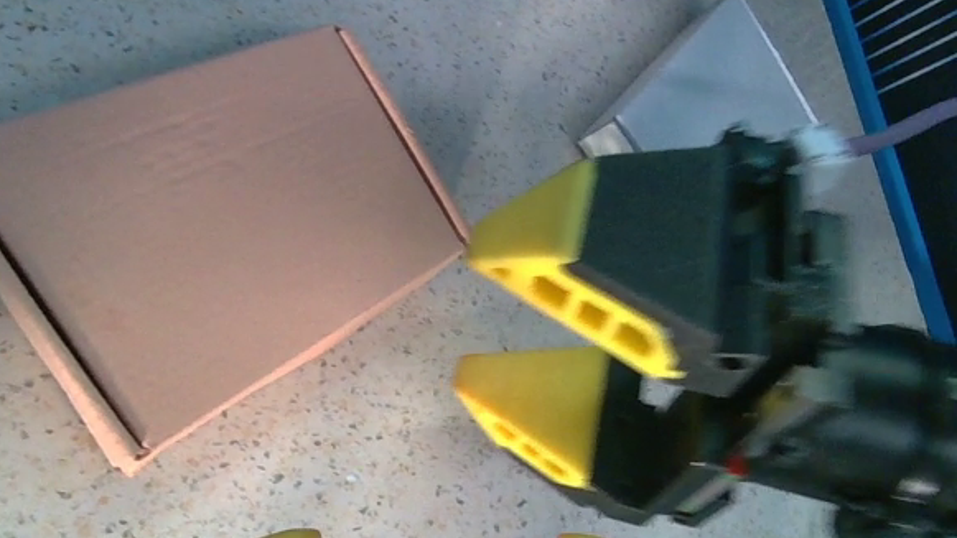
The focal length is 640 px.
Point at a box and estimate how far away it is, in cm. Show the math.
Pixel: (183, 231)
Edge pixels: (122, 87), (300, 364)
Span in the image = √((300 - 122)² + (364 - 87)²) = 329 px
Real span ≈ 10.3 cm
Distance = focal length × real span / span in the image = 640 × 10.3 / 329 = 20.0 cm
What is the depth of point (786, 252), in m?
0.160
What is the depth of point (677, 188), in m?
0.164
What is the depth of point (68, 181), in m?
0.185
